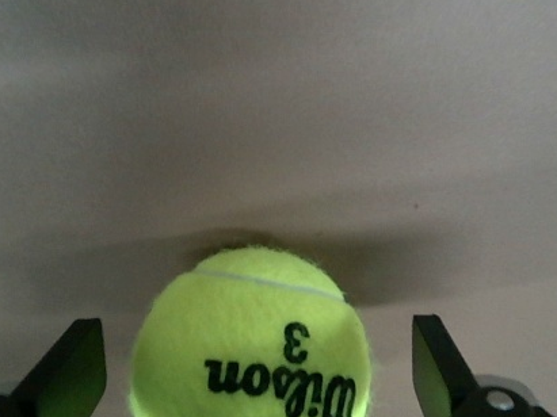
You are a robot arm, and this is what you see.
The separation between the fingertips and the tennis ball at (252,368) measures 0.042 m.
